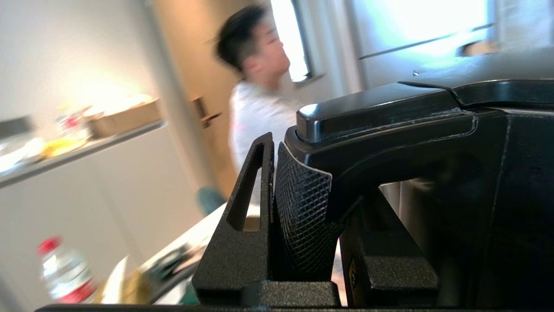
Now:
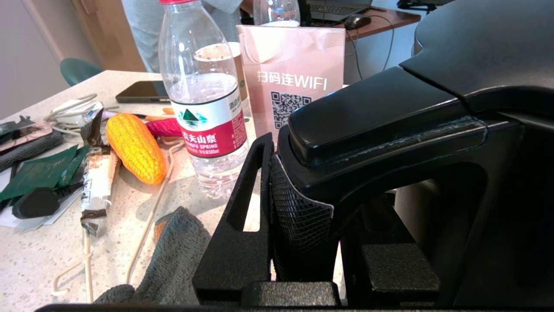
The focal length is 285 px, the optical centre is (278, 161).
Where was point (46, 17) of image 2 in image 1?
[182, 150]
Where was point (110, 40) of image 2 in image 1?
[221, 158]
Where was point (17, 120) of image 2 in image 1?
[178, 247]
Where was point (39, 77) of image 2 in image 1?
[174, 193]
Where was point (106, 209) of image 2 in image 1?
out of view
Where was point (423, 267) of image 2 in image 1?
on the gripper
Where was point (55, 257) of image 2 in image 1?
out of view
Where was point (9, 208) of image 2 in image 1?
out of view
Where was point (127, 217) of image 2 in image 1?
out of view
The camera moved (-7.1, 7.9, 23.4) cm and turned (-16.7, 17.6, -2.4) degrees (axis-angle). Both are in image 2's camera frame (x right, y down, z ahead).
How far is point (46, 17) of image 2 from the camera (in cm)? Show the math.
In image 1: (182, 150)
Lens distortion: too large to triangulate
Depth ≈ 158.0 cm
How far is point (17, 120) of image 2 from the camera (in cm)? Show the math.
In image 1: (178, 247)
Lens distortion: too large to triangulate
Depth ≈ 50.7 cm
